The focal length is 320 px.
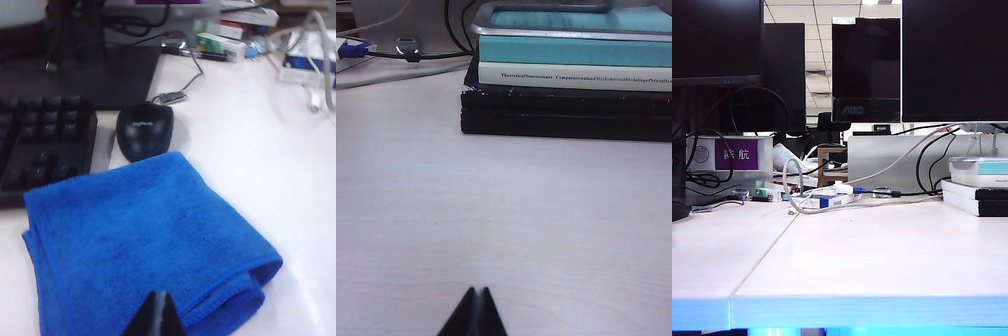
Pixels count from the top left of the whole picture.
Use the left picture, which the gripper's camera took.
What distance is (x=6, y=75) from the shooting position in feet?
1.584

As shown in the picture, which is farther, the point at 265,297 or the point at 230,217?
the point at 230,217

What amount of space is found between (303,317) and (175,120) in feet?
0.856

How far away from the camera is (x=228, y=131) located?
0.369 metres

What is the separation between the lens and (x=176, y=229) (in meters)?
0.239

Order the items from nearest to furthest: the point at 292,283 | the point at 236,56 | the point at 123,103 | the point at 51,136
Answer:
the point at 292,283, the point at 51,136, the point at 123,103, the point at 236,56

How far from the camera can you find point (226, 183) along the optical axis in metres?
0.299

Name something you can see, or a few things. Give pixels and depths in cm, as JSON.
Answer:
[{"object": "black mouse", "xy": [144, 129], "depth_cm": 31.9}, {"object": "dark keyboard", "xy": [24, 147], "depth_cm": 30.8}]

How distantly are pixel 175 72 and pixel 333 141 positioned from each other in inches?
10.44

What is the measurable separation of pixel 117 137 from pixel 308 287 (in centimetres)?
22.0

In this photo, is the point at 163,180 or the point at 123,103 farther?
the point at 123,103

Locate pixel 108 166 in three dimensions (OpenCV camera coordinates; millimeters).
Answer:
(-60, -2, 327)

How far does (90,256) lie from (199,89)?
1.011 ft

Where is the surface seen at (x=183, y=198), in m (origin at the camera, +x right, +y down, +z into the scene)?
(0.013, 0.025, 0.263)

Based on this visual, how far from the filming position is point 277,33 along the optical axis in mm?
580

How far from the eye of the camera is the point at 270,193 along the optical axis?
286 millimetres

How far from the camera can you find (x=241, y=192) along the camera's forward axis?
28.8 cm

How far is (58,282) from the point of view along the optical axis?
8.23 inches
